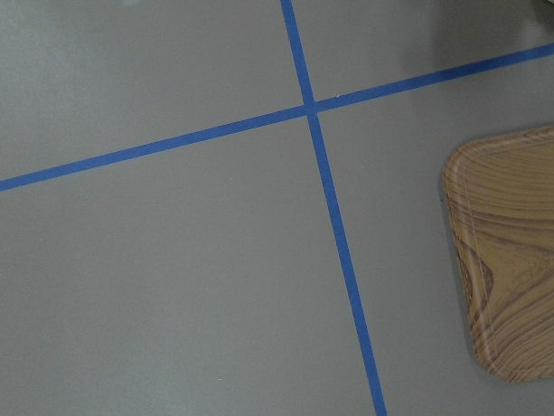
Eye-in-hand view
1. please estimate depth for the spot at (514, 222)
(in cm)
36.6 centimeters.
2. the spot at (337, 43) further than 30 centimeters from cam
Yep.
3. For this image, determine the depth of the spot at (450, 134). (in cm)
38.3 centimeters.
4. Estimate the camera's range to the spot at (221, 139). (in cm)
39.8 centimeters.
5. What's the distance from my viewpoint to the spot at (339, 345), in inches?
15.6 inches.
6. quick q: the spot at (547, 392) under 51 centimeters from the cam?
Yep.
